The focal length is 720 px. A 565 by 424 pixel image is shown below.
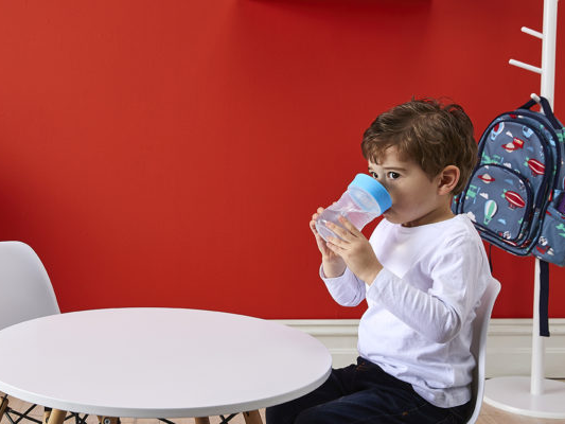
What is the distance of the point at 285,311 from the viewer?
8.77ft

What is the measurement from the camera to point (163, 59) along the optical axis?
254 cm

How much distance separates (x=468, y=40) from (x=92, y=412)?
2117 mm

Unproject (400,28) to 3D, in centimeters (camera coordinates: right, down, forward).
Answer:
(42, -66, 260)

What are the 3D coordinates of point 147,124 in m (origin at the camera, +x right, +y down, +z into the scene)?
(-0.48, -0.31, 2.56)

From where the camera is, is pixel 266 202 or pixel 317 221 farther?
pixel 266 202

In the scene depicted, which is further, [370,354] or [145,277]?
[145,277]

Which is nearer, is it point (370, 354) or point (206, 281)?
point (370, 354)

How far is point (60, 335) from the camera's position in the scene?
1.27 meters

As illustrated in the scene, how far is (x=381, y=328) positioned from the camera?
141 cm

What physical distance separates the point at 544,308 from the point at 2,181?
1.92 m

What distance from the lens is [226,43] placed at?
8.38ft

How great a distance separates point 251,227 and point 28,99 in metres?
0.90

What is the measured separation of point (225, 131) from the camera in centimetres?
258

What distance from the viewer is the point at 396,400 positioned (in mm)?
1295

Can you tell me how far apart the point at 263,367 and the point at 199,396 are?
17cm

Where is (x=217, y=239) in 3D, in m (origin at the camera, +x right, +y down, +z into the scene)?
(-0.23, 0.10, 2.62)

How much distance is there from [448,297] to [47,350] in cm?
69

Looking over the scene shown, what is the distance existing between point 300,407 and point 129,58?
1.60 meters

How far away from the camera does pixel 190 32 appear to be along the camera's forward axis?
2539 millimetres

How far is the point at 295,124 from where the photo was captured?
261cm
